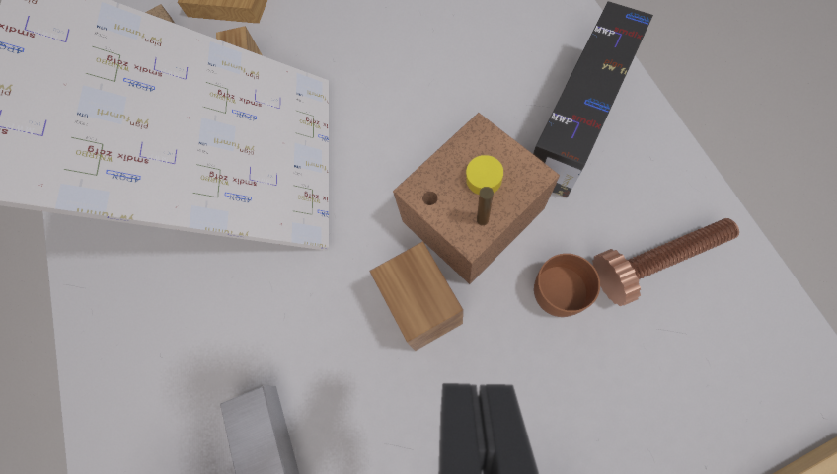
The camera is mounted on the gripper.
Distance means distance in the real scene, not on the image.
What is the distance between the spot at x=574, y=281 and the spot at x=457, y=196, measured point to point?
Approximately 11 centimetres
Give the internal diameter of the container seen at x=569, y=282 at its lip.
Approximately 4 centimetres
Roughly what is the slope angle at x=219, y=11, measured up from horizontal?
Approximately 90°
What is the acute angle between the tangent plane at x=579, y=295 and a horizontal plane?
Approximately 1°
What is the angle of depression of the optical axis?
Approximately 70°
